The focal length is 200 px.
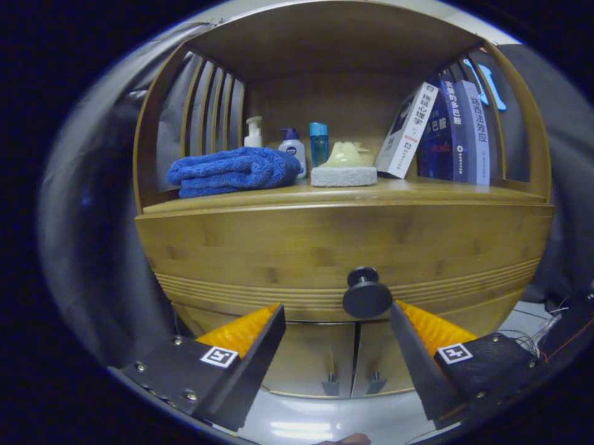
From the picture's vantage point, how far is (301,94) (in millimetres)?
450

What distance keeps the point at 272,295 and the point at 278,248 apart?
0.058 metres

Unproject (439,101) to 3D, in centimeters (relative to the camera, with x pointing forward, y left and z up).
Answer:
(25.4, -25.9, 28.6)

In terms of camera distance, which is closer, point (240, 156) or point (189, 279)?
point (189, 279)

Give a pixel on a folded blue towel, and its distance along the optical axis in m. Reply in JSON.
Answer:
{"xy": [232, 171], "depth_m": 0.235}

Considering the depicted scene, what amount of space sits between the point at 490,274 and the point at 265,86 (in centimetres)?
68.8

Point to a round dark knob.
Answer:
[367,293]

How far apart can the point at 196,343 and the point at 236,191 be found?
207mm

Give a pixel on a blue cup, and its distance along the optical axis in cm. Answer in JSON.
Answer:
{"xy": [318, 143], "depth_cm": 40.2}

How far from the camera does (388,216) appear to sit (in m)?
0.146

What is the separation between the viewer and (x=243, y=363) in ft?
0.221

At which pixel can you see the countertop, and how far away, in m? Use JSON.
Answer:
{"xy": [434, 191], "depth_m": 0.141}

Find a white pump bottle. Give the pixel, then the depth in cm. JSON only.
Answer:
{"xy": [254, 133], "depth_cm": 43.5}

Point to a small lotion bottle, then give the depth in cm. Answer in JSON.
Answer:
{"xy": [292, 148], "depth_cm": 43.0}

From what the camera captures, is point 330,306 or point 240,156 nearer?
point 330,306

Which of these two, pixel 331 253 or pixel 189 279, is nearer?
pixel 331 253

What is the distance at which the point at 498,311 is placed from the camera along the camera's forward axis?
0.144 metres

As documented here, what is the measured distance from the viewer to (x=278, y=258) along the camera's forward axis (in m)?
0.174

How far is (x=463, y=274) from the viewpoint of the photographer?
0.471 feet

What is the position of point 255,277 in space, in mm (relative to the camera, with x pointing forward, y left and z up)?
(184, 41, -59)

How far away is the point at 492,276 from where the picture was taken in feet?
0.445

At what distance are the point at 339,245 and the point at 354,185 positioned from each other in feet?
0.253

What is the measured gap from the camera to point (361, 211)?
14.9cm
